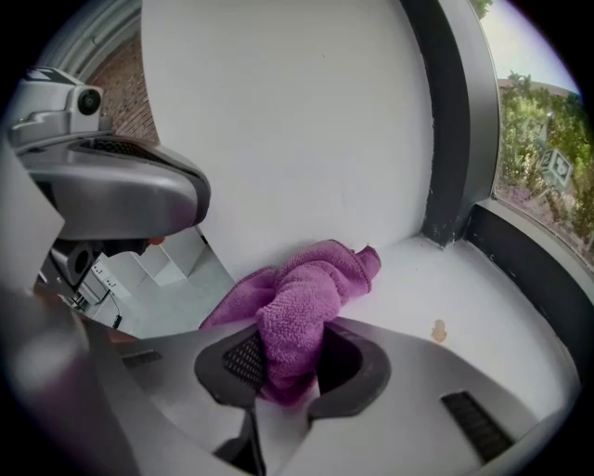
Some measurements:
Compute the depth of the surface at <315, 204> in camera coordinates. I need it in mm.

approximately 116 mm

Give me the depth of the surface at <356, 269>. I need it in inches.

approximately 4.8 in

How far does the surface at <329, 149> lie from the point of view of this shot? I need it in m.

approximately 0.094 m

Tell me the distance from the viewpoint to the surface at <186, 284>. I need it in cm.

approximately 81.9 cm

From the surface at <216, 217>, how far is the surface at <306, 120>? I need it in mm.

approximately 102 mm

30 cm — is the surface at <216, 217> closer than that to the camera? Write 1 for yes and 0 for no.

1

